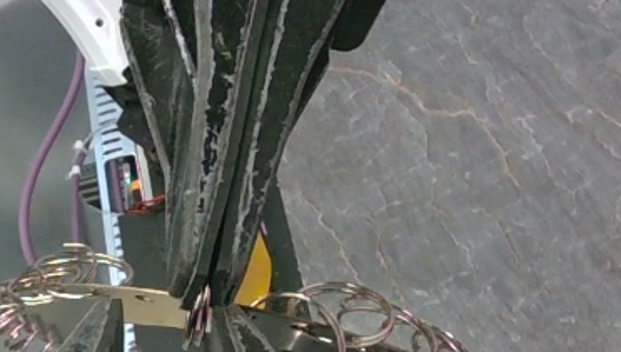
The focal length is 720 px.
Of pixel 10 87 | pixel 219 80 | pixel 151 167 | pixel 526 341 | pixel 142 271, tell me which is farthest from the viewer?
pixel 10 87

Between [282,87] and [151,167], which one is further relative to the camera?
[151,167]

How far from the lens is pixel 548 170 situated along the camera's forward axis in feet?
2.015

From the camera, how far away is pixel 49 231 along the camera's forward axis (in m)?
0.609

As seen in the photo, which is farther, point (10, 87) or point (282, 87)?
point (10, 87)

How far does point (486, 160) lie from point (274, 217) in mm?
177

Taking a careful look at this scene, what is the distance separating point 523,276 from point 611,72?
198mm

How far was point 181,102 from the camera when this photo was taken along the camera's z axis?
5.94 inches

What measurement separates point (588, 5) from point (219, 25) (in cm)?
62.9

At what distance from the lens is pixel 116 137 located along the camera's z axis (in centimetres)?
65.0

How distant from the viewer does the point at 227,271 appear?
0.427 feet

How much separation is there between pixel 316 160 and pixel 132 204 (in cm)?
16.3

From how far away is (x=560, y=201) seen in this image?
1.976 feet

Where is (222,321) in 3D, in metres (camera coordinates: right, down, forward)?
(-0.016, 0.026, 0.128)

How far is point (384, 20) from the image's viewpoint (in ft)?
2.280

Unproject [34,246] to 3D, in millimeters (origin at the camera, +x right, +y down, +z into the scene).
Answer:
(-244, 61, 604)

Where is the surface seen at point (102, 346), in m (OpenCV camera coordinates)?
(-0.034, 0.028, 0.112)

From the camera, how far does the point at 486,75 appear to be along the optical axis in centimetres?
66.1

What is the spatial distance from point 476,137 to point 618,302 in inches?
6.53

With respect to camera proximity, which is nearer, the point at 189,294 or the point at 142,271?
the point at 189,294

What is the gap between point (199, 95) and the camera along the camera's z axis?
0.416 feet

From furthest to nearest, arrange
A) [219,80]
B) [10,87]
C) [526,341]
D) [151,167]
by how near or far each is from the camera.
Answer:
[10,87] → [151,167] → [526,341] → [219,80]

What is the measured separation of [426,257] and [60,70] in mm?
389
